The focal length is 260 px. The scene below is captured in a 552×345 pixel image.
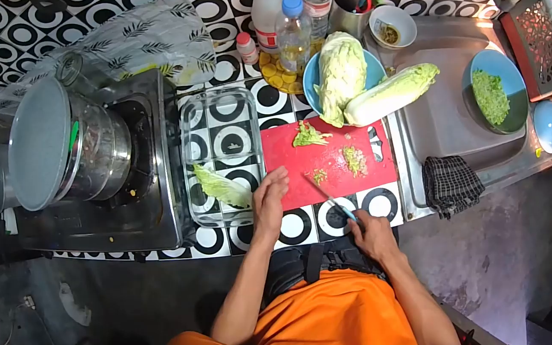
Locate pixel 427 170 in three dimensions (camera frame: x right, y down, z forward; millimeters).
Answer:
(337, 2, 518)

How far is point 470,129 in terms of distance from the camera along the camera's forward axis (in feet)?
1.611

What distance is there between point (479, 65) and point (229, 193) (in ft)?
2.213

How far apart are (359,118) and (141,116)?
42.2 cm

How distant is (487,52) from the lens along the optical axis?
1.350 feet

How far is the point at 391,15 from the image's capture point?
49.1 centimetres

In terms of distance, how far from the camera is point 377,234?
17.69 inches

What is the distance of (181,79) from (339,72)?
1.262 feet

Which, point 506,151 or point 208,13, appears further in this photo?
point 506,151

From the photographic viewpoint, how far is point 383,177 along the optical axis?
0.543 m

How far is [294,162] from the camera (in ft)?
1.839

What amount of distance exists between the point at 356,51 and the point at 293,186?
1.007ft

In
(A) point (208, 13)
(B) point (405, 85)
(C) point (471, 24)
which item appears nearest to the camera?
(B) point (405, 85)

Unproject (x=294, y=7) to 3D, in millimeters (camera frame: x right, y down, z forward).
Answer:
(25, -243, 332)

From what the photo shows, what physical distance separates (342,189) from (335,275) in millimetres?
197

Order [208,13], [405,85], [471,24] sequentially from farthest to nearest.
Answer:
[471,24], [208,13], [405,85]

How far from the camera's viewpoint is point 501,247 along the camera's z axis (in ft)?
3.836

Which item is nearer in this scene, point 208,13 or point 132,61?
point 208,13

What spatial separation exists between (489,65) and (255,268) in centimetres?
68.4

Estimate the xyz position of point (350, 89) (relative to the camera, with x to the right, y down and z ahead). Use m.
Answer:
(0.136, -0.152, 0.452)

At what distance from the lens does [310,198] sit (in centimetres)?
55.8

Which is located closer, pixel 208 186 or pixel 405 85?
pixel 405 85

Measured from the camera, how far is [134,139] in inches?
19.39
